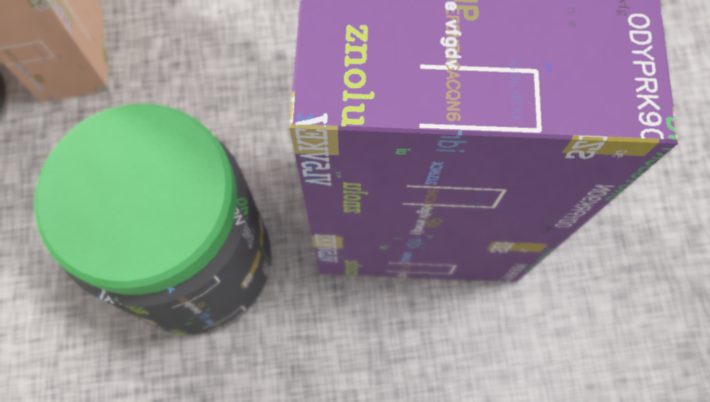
- the box seen at <471, 128> distance from viewpoint: 16 cm.
- viewer distance to the jar seen at <154, 219>: 22 cm.
- the surface at <135, 100> vs the surface at <195, 223> nearer: The surface at <195, 223>.
- the surface at <550, 96> depth: 17 cm.
